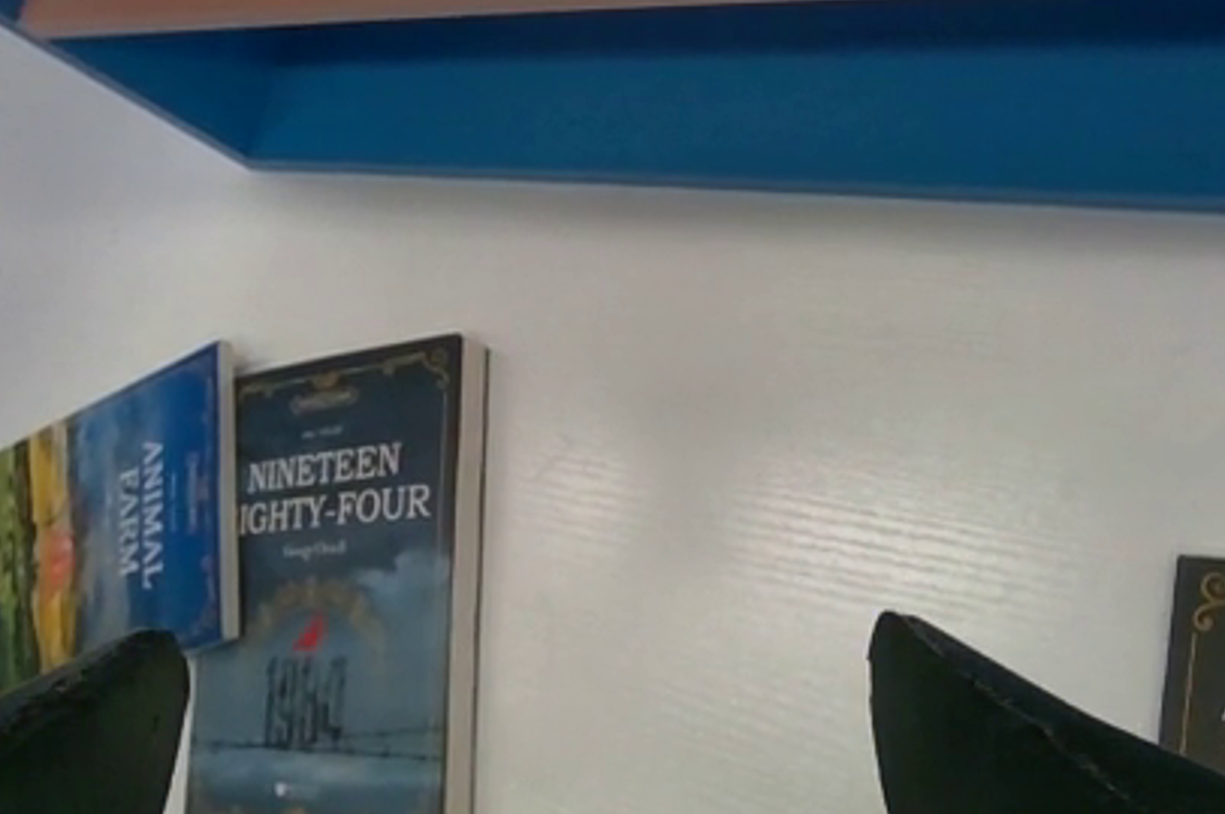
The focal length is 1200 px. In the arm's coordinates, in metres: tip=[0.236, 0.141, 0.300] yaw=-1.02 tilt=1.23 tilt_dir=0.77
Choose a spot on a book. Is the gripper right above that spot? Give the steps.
Book: at (333, 731)
Going straight down, the gripper lands at: (1000, 774)
Error right in the picture ≈ -0.253 m
Error up in the picture ≈ 0.026 m
Picture right, in the arm's axes = (cos(yaw), sin(yaw)) = (cos(-1.02), sin(-1.02)) = (0.523, -0.852)
Picture up, in the arm's axes = (-sin(yaw), cos(yaw)) = (0.852, 0.523)
Move = error right * picture right + error up * picture up = -0.253 * (0.523, -0.852) + 0.026 * (0.852, 0.523) = (-0.110, 0.229) m
New position = tip + move = (0.236, 0.141) + (-0.110, 0.229) = (0.126, 0.370) m
Distance to move = sqrt((-0.110)^2 + 0.229^2) = 0.254 m
Lined up (within 0.02 m)? 0.254 >= 0.02, so no
